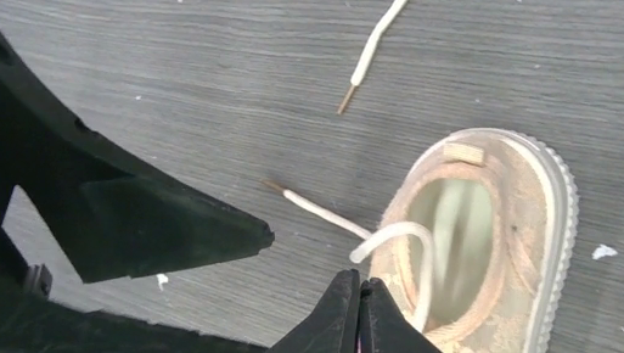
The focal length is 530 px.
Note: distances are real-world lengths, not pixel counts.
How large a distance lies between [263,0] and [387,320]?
27.7 cm

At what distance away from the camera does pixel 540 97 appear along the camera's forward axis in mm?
251

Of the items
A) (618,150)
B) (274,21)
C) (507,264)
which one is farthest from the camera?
(274,21)

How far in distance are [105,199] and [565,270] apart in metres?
0.198

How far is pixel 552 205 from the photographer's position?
20.4 cm

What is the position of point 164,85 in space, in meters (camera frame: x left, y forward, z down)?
(0.099, 0.379, -0.061)

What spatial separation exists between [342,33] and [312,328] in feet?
0.779

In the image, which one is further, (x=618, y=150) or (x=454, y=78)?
(x=454, y=78)

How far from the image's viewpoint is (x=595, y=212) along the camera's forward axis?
23.5cm

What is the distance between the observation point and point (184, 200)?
201 millimetres

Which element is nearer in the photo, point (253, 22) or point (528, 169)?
point (528, 169)

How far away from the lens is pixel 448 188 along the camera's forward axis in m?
0.191

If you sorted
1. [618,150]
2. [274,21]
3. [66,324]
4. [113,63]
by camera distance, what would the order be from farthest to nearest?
[113,63], [274,21], [618,150], [66,324]

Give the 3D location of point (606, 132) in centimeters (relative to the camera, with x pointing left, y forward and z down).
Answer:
(-13.8, 23.5, -2.1)

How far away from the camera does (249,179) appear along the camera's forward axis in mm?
338

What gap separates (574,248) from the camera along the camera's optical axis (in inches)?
9.35

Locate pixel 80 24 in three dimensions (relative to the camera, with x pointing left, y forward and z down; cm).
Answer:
(17.1, 42.5, -11.2)

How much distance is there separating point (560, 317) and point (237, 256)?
0.155 meters

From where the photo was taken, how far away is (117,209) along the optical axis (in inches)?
7.80

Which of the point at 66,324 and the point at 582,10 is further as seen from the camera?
the point at 582,10

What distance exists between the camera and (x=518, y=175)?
0.660 feet

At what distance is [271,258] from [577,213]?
0.583 ft

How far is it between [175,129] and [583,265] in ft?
0.882
